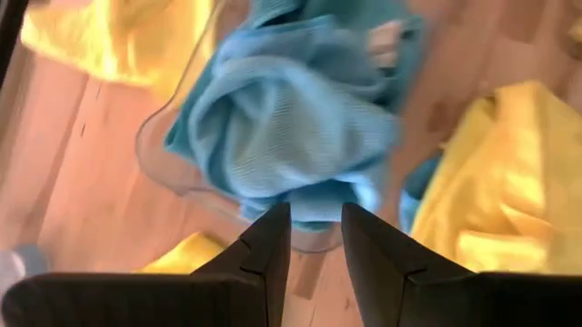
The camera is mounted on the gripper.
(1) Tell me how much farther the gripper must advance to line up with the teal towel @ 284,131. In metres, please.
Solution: Approx. 0.086 metres.
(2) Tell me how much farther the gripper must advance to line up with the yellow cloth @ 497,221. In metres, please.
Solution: Approx. 0.134 metres.
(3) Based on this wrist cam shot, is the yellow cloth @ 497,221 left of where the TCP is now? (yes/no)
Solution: no
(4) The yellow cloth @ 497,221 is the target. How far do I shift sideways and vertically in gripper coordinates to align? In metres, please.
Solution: Right: 0.173 metres, down: 0.081 metres.
